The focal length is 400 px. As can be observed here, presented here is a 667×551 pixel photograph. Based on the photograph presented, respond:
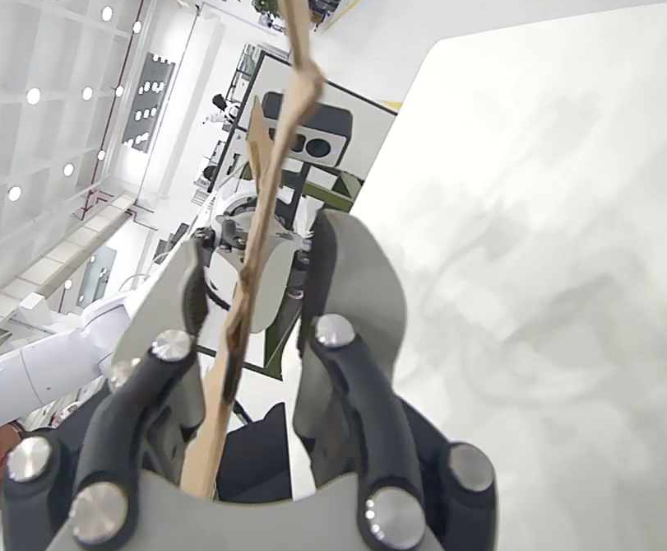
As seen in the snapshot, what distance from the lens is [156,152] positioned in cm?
567.1

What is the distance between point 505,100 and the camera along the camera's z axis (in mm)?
366

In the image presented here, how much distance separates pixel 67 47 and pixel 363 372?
623.0 centimetres

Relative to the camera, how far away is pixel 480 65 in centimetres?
41.4

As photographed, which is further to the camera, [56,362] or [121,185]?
[121,185]

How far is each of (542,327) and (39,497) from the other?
0.28m

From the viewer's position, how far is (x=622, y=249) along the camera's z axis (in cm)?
23.6

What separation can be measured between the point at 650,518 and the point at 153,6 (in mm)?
6855

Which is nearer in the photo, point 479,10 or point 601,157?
point 601,157

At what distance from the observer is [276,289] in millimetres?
241

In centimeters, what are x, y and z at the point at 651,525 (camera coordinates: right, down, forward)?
(13.9, 10.8, 18.6)

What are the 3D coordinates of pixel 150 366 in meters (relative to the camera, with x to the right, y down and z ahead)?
(-0.038, 0.019, 0.078)

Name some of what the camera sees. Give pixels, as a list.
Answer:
- cardboard (257,221)

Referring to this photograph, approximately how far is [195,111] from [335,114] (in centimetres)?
590.8

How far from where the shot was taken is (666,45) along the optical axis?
23.7cm

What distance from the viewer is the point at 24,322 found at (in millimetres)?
4506

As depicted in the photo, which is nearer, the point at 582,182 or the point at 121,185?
the point at 582,182

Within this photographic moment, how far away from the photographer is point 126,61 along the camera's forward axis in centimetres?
529.8
